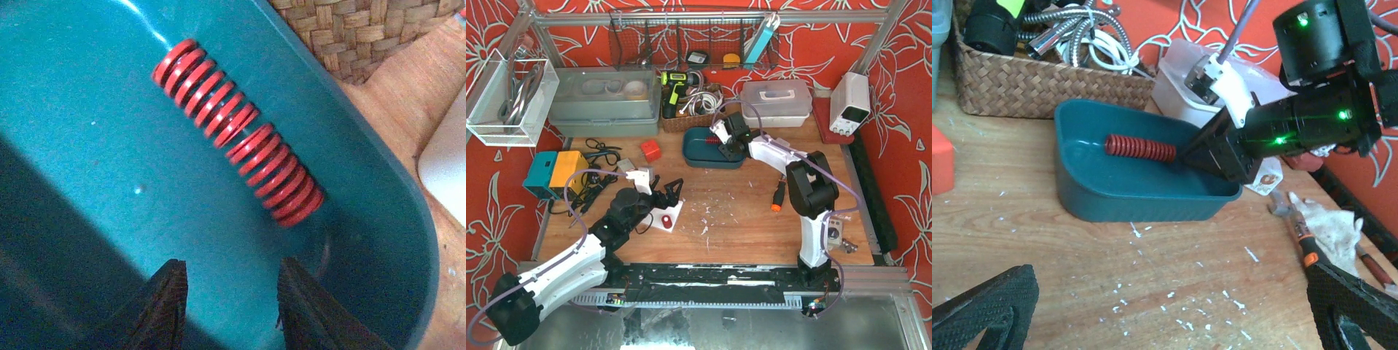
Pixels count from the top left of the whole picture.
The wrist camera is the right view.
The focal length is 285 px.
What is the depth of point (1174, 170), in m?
0.452
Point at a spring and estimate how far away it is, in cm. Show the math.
Pixel: (1139, 148)
Opposite edges: (1139, 158), (1142, 138)
Size in pixels = sqrt((1142 - 1139)**2 + (158 - 138)**2) = 20 px
Physical size ~ 2.9 cm
Depth = focal length * physical size / size in pixels = 285 * 2.9 / 20 = 41.3 cm
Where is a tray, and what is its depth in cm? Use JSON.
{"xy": [1143, 203], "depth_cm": 30.5}
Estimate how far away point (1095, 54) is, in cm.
43.8
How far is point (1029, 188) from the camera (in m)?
0.312
